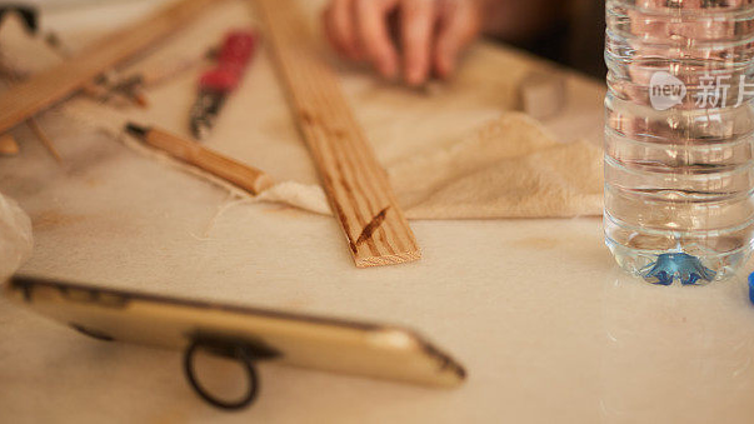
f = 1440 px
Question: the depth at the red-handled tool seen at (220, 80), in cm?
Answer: Roughly 80.5 centimeters

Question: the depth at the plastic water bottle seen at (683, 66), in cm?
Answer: Roughly 62.8 centimeters

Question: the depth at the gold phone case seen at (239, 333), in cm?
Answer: Roughly 53.0 centimeters

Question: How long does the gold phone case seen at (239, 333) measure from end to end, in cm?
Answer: Roughly 16.9 centimeters

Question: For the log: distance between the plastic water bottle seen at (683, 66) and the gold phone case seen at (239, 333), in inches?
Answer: Roughly 9.0 inches

